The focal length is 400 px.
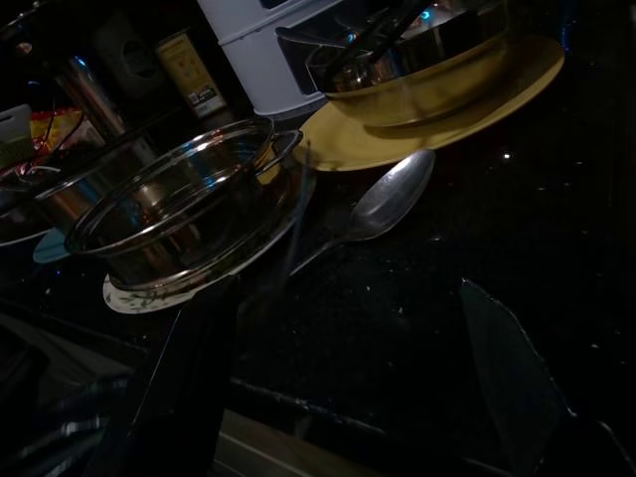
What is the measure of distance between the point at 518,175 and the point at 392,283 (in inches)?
3.74

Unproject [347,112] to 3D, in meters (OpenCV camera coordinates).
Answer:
(0.024, -0.092, 0.317)

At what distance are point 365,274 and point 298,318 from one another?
0.132ft

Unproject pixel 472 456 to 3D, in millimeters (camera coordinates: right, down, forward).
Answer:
(44, 65, 113)

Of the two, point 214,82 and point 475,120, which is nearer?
point 475,120

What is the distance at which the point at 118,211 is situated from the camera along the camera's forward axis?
326mm

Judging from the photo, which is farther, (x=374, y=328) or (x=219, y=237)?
(x=219, y=237)

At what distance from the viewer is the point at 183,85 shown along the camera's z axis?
2.504 ft

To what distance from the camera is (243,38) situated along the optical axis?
0.477 m

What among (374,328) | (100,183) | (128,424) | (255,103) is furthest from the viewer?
(255,103)

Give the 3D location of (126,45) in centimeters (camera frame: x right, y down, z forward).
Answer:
(-31.6, -30.5, 66.5)

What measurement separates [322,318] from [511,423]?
122 mm

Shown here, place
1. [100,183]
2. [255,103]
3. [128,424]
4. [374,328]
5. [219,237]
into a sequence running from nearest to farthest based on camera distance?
[128,424], [374,328], [219,237], [100,183], [255,103]

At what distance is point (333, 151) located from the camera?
32.9 cm

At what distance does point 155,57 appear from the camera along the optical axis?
722 mm

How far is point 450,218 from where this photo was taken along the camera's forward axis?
0.212 metres

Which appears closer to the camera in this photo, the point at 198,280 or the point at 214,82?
the point at 198,280

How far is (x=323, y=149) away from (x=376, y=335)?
0.664 feet

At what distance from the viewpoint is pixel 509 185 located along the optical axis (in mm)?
213

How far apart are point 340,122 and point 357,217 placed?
169 millimetres

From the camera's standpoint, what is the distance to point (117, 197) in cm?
32.9

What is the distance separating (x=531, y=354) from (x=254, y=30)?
18.80 inches

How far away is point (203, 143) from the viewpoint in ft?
1.129
